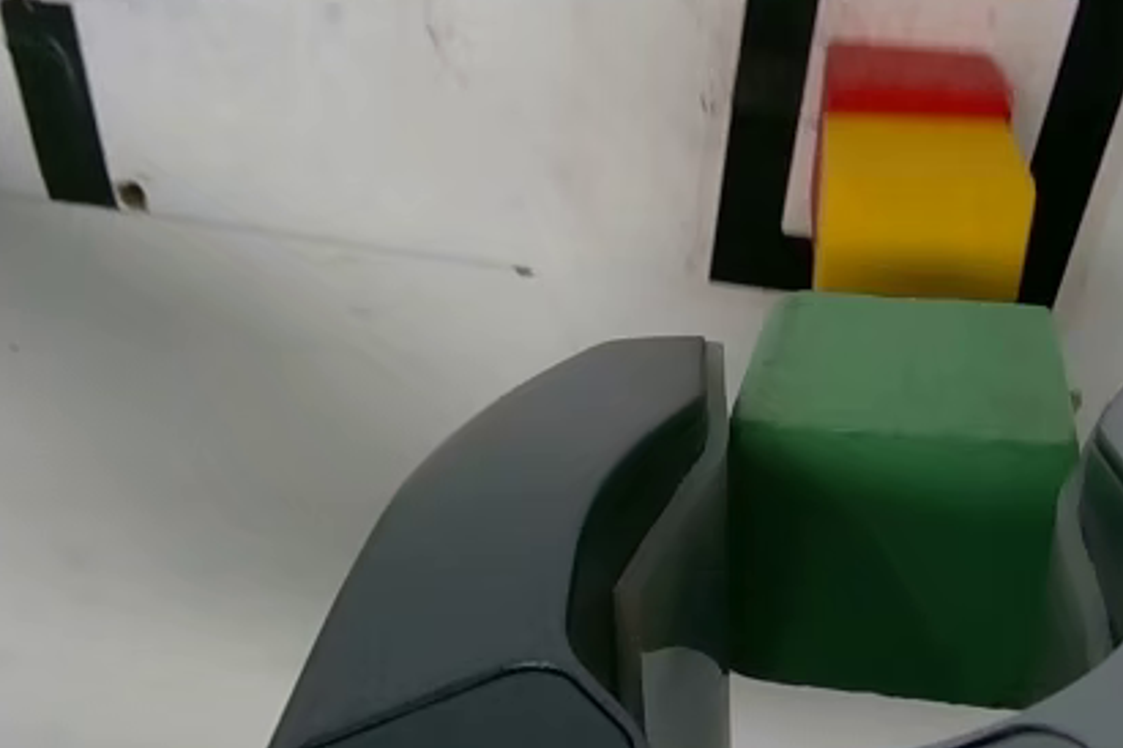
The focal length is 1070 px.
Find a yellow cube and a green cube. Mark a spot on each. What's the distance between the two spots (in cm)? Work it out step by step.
Yellow cube: at (924, 208), depth: about 19.2 cm
Green cube: at (905, 449), depth: about 11.0 cm
Offset across the image: about 5.0 cm
Depth offset = 19.2 - 11.0 = 8.2 cm
Straight-line distance = sqrt(offset across the image^2 + depth offset^2) = sqrt(5.0^2 + 8.2^2) = 9.6 cm
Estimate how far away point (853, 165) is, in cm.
20.5
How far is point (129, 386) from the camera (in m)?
0.334
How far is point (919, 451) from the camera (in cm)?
11.0
